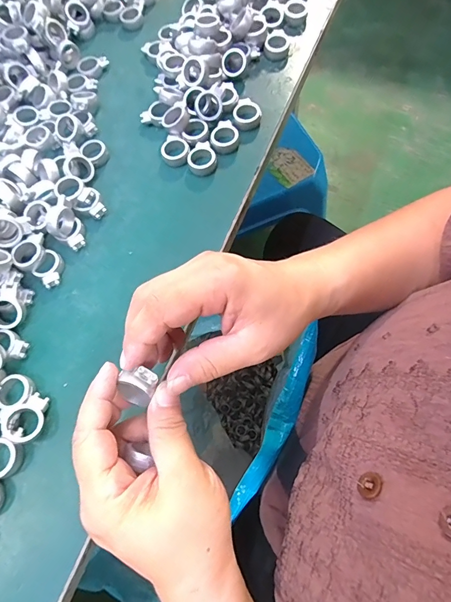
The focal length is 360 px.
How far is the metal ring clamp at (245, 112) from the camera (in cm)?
34.1
